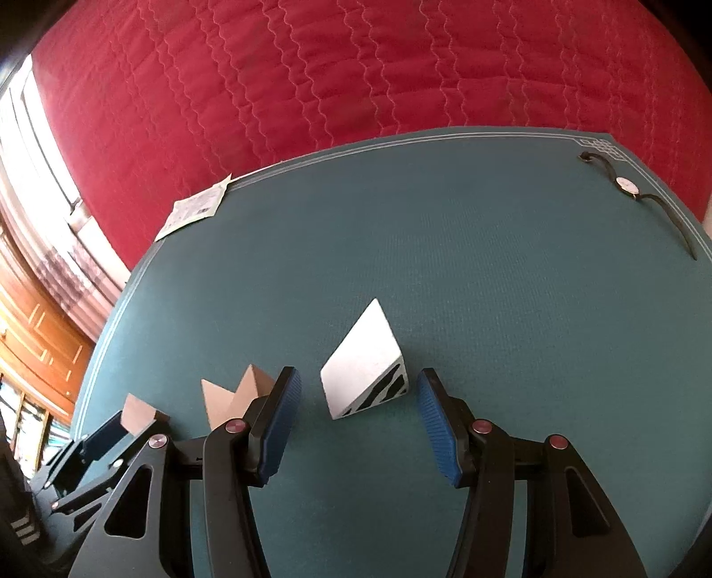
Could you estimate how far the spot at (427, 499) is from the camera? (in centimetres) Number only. 9.5
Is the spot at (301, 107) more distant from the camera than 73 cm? no
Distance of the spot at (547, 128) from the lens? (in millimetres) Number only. 270
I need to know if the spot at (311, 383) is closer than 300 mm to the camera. yes
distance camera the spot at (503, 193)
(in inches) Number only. 7.8
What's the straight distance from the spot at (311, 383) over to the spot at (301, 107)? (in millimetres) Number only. 369
